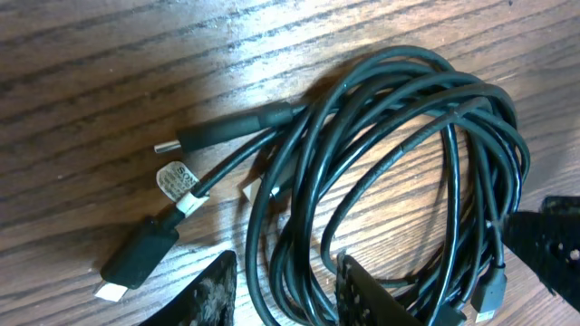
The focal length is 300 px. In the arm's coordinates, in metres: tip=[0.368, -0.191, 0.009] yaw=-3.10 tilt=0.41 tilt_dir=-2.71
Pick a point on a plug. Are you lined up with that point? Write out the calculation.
Plug: pixel (486, 299)
Where the gripper would land: (277, 250)
Gap right in the picture ≈ 0.121 m
Gap up in the picture ≈ -0.059 m
Picture right, in the arm's axes = (cos(yaw), sin(yaw)) = (cos(-3.10), sin(-3.10)) = (-0.999, -0.042)
Picture up, in the arm's axes = (-sin(yaw), cos(yaw)) = (0.042, -0.999)
Move = gap right * picture right + gap up * picture up = 0.121 * (-0.999, -0.042) + (-0.059) * (0.042, -0.999) = (-0.123, 0.054) m
Goal = tip + move = (0.368, -0.191) + (-0.123, 0.054) = (0.245, -0.137) m
Length of the move = sqrt((-0.123)^2 + 0.054^2) = 0.134 m
Lined up (within 0.02 m)? 0.134 >= 0.02, so no
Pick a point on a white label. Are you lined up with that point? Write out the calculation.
White label: pixel (176, 177)
Where the gripper would land: (277, 250)
Gap right in the picture ≈ -0.031 m
Gap up in the picture ≈ 0.028 m
Picture right, in the arm's axes = (cos(yaw), sin(yaw)) = (cos(-3.10), sin(-3.10)) = (-0.999, -0.042)
Picture up, in the arm's axes = (-sin(yaw), cos(yaw)) = (0.042, -0.999)
Move = gap right * picture right + gap up * picture up = -0.031 * (-0.999, -0.042) + 0.028 * (0.042, -0.999) = (0.032, -0.027) m
Goal = tip + move = (0.368, -0.191) + (0.032, -0.027) = (0.400, -0.218) m
Length of the move = sqrt(0.032^2 + (-0.027)^2) = 0.042 m
Lined up (within 0.02 m)? 0.042 >= 0.02, so no
